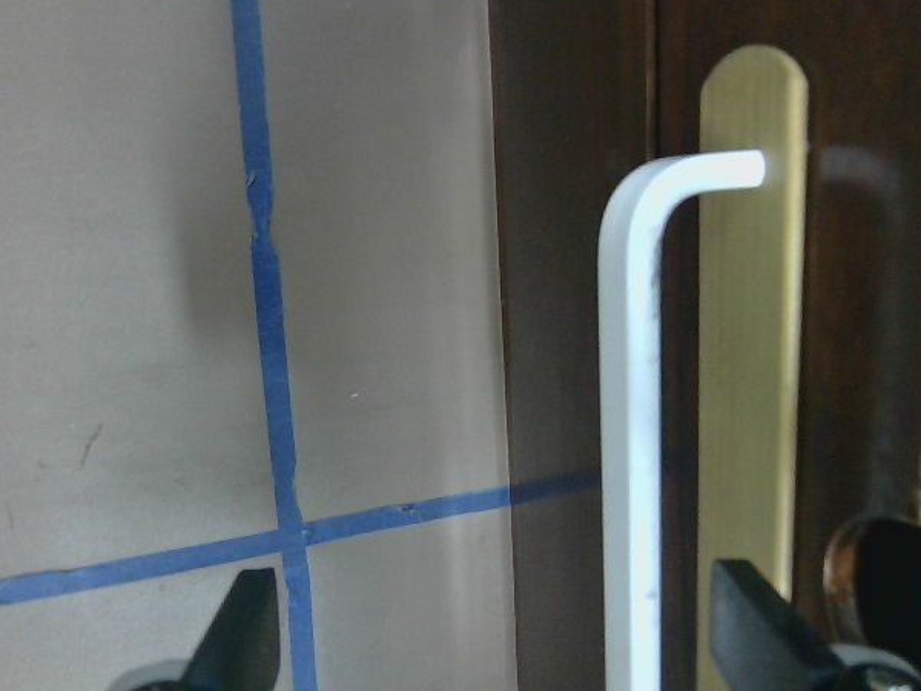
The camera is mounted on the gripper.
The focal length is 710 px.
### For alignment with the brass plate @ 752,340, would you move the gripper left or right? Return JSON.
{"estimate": "right"}

